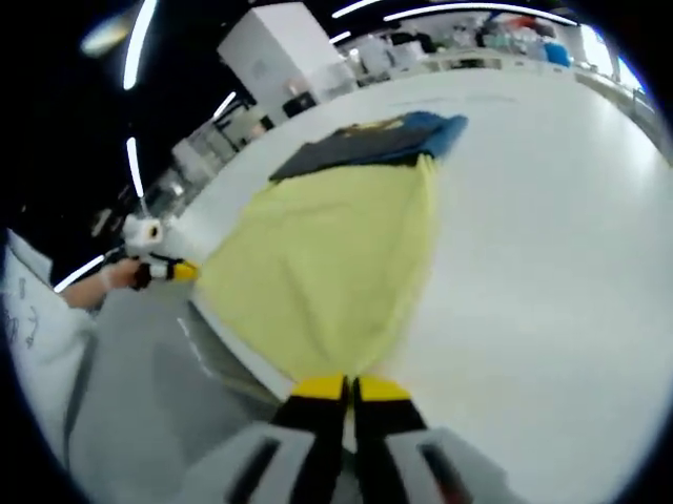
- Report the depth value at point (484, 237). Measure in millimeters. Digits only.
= 133
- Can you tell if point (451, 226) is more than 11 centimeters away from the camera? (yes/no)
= yes
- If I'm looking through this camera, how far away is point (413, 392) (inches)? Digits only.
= 4.0
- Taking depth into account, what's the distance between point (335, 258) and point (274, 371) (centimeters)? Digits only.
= 10.5
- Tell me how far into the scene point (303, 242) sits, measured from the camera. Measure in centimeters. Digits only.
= 22.5
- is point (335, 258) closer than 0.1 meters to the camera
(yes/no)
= no
